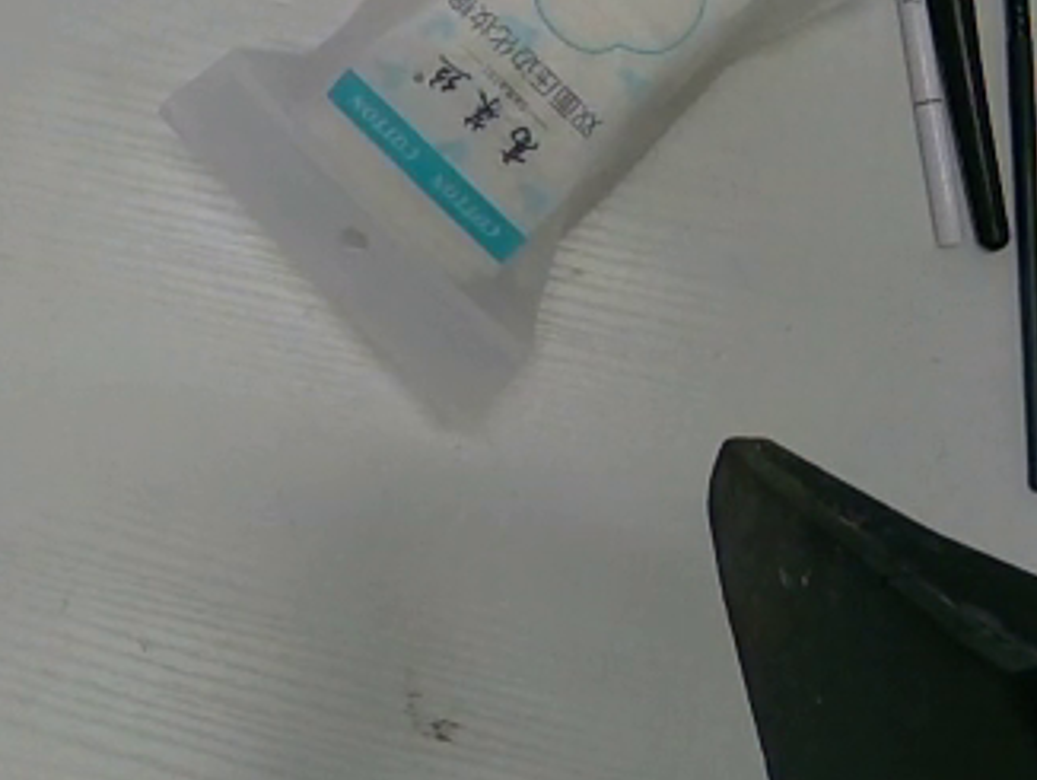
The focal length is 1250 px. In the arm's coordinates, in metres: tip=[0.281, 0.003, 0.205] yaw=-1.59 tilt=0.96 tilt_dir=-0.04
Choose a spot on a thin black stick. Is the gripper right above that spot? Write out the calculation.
Thin black stick: at (1022, 90)
Where the gripper would land: (349, 430)
Error right in the picture ≈ 0.186 m
Error up in the picture ≈ 0.095 m
Picture right, in the arm's axes = (cos(yaw), sin(yaw)) = (cos(-1.59), sin(-1.59)) = (-0.019, -1.000)
Picture up, in the arm's axes = (-sin(yaw), cos(yaw)) = (1.000, -0.019)
Move = error right · picture right + error up · picture up = 0.186 · (-0.019, -1.000) + 0.095 · (1.000, -0.019) = (0.091, -0.188) m
Goal = tip + move = (0.281, 0.003) + (0.091, -0.188) = (0.372, -0.185) m
Length of the move = √(0.091² + (-0.188)²) = 0.209 m
Lined up (within 0.02 m)? 0.209 ≥ 0.02, so no
